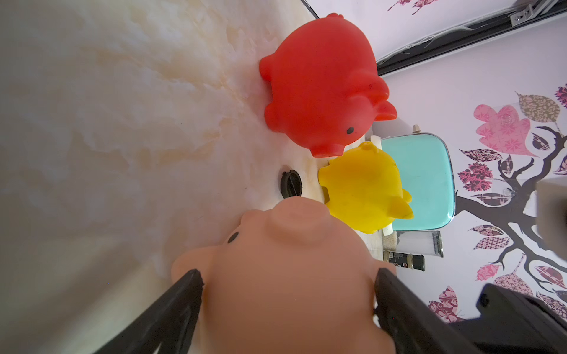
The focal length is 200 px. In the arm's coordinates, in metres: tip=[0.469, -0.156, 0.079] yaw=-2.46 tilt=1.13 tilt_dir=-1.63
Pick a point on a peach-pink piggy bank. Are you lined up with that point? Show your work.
Peach-pink piggy bank: pixel (291, 233)
Where the gripper would land, going straight down: (285, 281)
Gap right in the image ≈ -0.002 m
Gap up in the image ≈ 0.021 m
Image right, in the arm's axes = (cos(yaw), sin(yaw)) = (cos(-2.46), sin(-2.46)) = (-0.777, -0.630)
Image up, in the arm's axes = (-sin(yaw), cos(yaw)) = (0.630, -0.777)
Move = gap right × image right + gap up × image up = -0.002 × (-0.777, -0.630) + 0.021 × (0.630, -0.777) = (0.015, -0.015) m
Goal = tip + move = (0.469, -0.156) + (0.015, -0.015) = (0.484, -0.171) m
Length of the move = √(0.015² + (-0.015)²) = 0.021 m
Lined up (within 0.02 m)? 0.021 ≥ 0.02, so no
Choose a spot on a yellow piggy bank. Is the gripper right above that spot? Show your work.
Yellow piggy bank: pixel (362, 189)
Where the gripper would land, going straight down: (285, 281)
Gap right in the image ≈ 0.181 m
Gap up in the image ≈ 0.067 m
Image right, in the arm's axes = (cos(yaw), sin(yaw)) = (cos(-2.46), sin(-2.46)) = (-0.777, -0.630)
Image up, in the arm's axes = (-sin(yaw), cos(yaw)) = (0.630, -0.777)
Move = gap right × image right + gap up × image up = 0.181 × (-0.777, -0.630) + 0.067 × (0.630, -0.777) = (-0.098, -0.166) m
Goal = tip + move = (0.469, -0.156) + (-0.098, -0.166) = (0.371, -0.322) m
Length of the move = √((-0.098)² + (-0.166)²) = 0.193 m
Lined up (within 0.02 m)? 0.193 ≥ 0.02, so no
